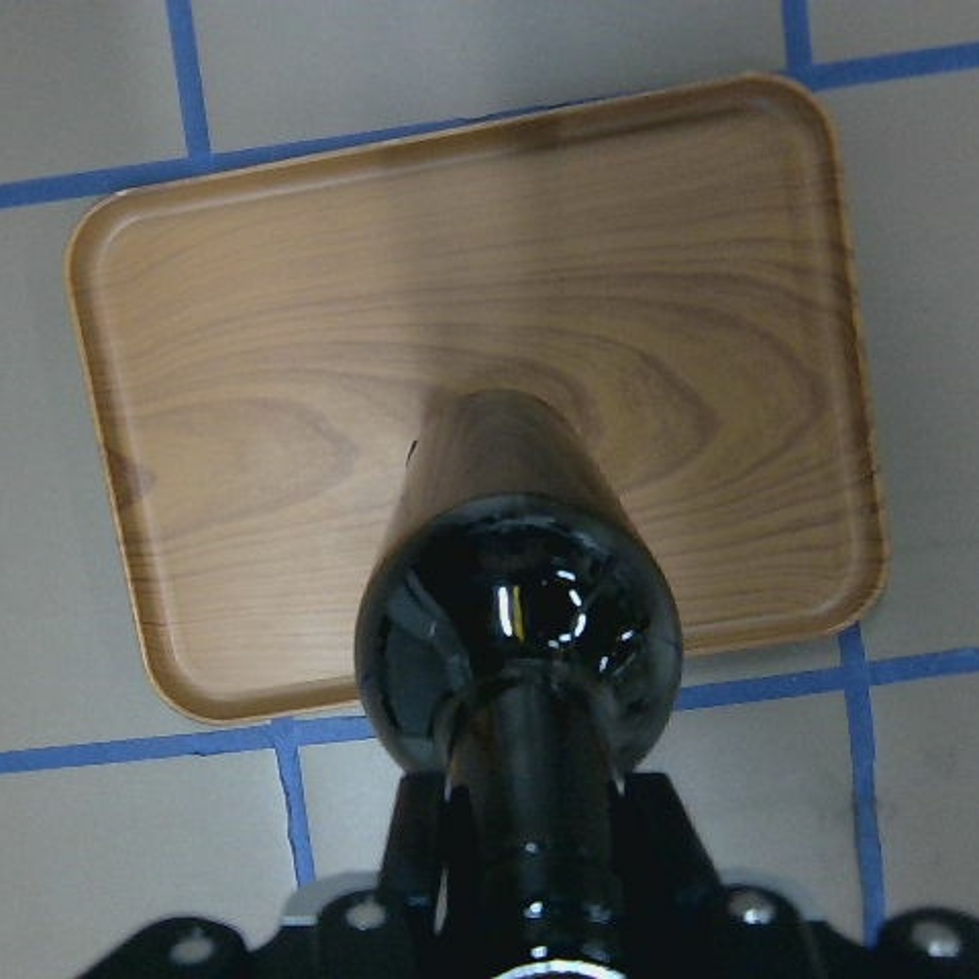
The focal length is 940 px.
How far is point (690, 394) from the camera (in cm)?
38.5
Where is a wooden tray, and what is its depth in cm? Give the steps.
Location: (627, 260)
Opposite edges: (107, 469), (860, 344)
Size in pixels = sqrt((860 - 107)^2 + (469 - 344)^2) = 763 px
Actual size: about 31.5 cm
Depth = focal length * actual size / size in pixels = 940 * 31.5 / 763 = 38.8 cm
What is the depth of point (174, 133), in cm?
38.7
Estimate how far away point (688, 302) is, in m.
0.382
